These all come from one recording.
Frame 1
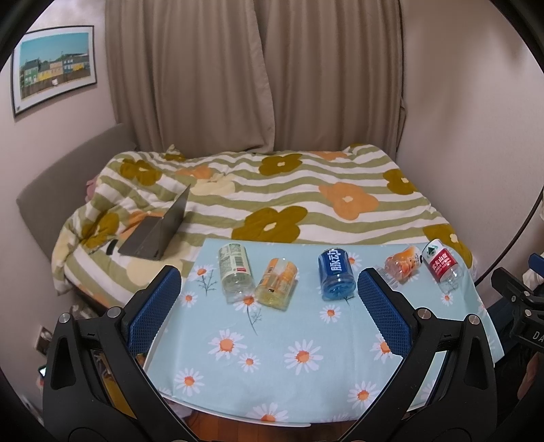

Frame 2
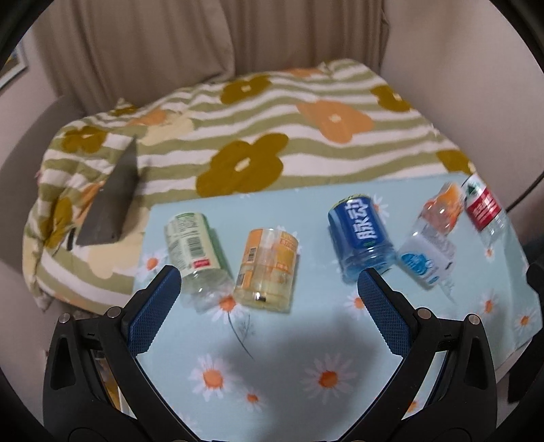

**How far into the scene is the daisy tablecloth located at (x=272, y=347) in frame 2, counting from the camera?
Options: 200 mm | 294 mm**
200 mm

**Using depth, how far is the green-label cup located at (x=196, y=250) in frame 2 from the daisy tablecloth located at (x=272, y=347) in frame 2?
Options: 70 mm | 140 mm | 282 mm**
140 mm

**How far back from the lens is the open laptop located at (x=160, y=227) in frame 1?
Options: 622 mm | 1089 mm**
622 mm

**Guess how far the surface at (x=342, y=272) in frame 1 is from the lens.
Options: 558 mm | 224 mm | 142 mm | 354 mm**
354 mm

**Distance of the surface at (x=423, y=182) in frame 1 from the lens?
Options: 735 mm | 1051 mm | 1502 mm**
1051 mm

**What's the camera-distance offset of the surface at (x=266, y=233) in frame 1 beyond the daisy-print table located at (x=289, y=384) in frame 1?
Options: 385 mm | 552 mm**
552 mm

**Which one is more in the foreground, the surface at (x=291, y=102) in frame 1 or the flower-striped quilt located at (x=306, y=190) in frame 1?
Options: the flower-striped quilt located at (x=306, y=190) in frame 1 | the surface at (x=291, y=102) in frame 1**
the flower-striped quilt located at (x=306, y=190) in frame 1

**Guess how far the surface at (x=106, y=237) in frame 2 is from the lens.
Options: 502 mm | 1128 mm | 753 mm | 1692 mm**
502 mm

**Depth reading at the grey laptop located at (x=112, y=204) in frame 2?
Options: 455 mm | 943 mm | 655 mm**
455 mm

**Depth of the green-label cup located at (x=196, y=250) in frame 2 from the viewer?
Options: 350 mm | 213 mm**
213 mm

